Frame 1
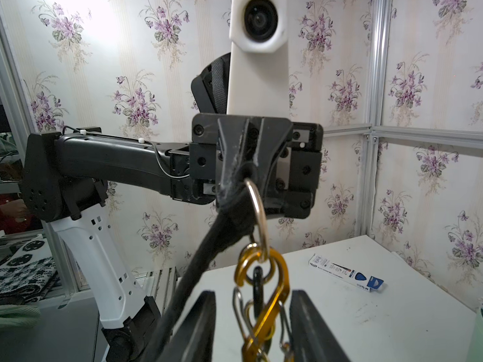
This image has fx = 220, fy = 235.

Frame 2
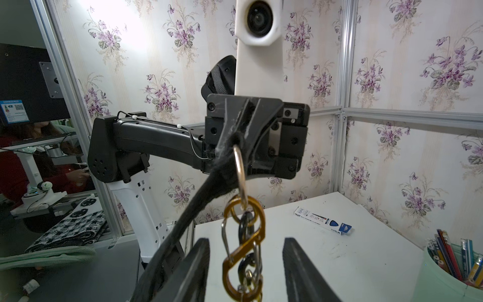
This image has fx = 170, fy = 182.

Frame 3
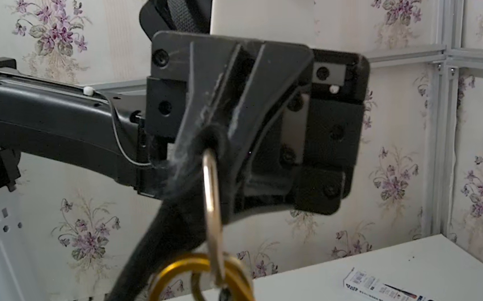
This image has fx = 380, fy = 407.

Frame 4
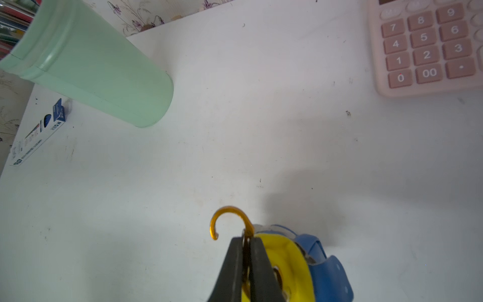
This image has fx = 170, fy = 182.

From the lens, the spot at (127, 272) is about 23.5 cm away.
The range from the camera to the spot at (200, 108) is 25.4 cm.
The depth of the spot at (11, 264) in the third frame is 37.4 cm.
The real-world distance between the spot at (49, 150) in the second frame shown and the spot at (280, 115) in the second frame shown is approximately 95.7 cm.
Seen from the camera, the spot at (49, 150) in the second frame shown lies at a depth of 66.8 cm.
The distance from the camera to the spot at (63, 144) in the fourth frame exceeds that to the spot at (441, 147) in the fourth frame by 21.7 cm.
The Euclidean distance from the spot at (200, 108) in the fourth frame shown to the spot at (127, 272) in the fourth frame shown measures 23.8 cm.
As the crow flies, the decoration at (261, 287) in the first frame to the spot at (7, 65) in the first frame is 75.0 cm.
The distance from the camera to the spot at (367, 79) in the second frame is 66.6 cm.
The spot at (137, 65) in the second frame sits 57.9 cm from the camera.
